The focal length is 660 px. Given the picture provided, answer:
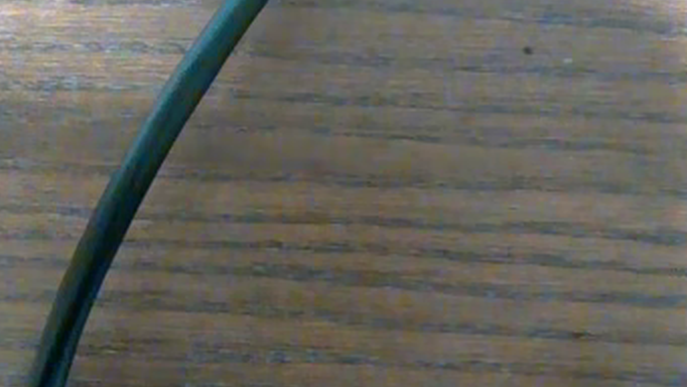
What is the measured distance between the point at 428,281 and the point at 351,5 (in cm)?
4.3

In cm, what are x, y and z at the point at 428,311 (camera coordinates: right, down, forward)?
(1.3, 1.8, 9.8)

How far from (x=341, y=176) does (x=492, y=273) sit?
2.7 centimetres

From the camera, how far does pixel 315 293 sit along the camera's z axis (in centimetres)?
9.8

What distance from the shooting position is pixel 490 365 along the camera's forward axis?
3.87 inches

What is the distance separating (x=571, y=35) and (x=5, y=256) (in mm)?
92

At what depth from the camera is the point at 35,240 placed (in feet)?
0.318

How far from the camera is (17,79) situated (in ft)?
0.320

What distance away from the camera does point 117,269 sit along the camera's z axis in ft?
0.319

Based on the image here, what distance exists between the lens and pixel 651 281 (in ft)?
0.326

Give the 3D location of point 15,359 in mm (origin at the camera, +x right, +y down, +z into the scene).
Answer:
(-50, 25, 96)

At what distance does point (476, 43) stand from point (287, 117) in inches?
1.21

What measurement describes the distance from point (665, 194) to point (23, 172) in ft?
0.319

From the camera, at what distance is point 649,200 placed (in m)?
0.100

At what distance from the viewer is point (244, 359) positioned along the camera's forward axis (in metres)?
0.097

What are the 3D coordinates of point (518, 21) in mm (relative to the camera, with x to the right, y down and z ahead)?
(26, -26, 100)

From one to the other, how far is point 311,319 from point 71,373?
0.037 meters

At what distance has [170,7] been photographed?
0.324ft
